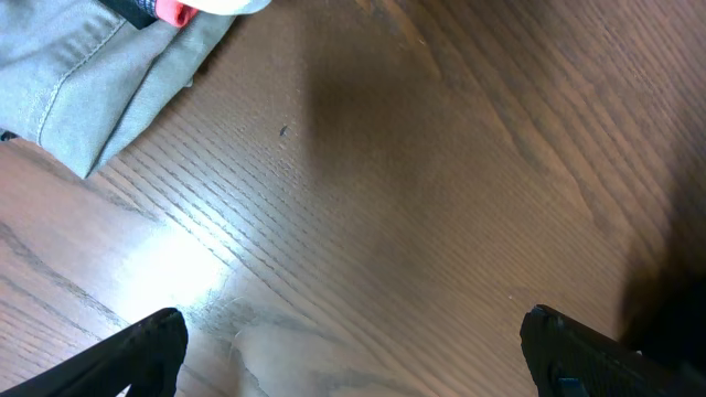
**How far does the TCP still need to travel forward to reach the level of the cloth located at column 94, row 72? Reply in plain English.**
Something like 97 millimetres.

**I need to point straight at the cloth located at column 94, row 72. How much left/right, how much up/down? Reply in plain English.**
Move 117 millimetres left and 53 millimetres up to align with the cloth located at column 94, row 72.

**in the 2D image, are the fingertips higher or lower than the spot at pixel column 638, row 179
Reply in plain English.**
In the 2D image, the fingertips appear lower than the spot at pixel column 638, row 179.

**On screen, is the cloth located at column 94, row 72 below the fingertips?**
No.

